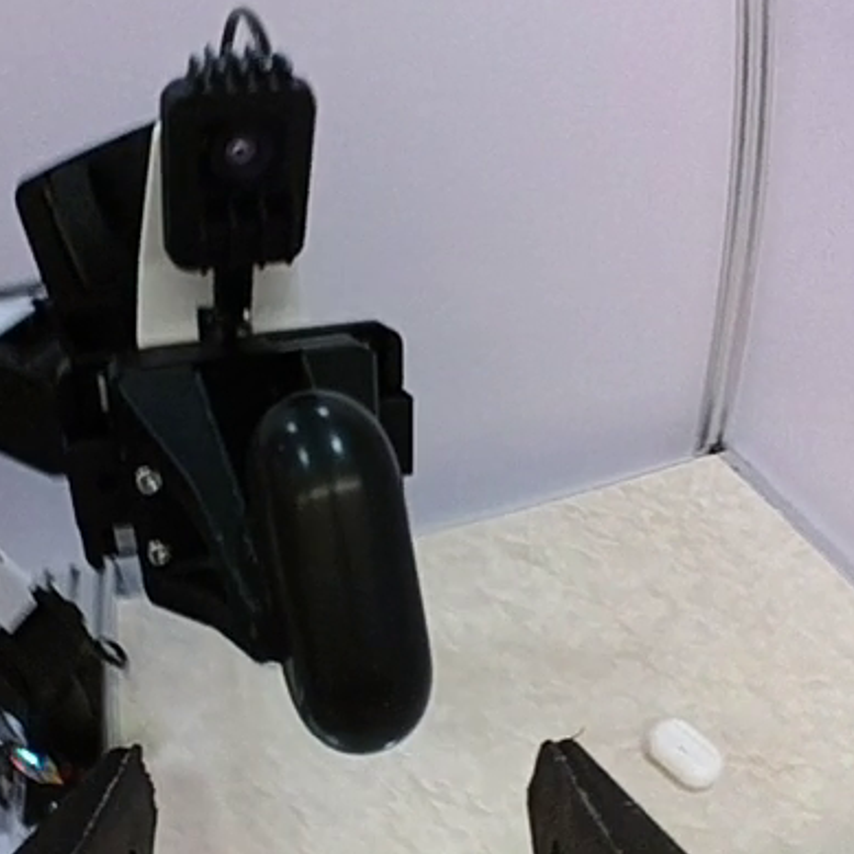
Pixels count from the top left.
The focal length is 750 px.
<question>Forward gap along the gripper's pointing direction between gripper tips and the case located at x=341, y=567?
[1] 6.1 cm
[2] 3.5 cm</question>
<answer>2</answer>
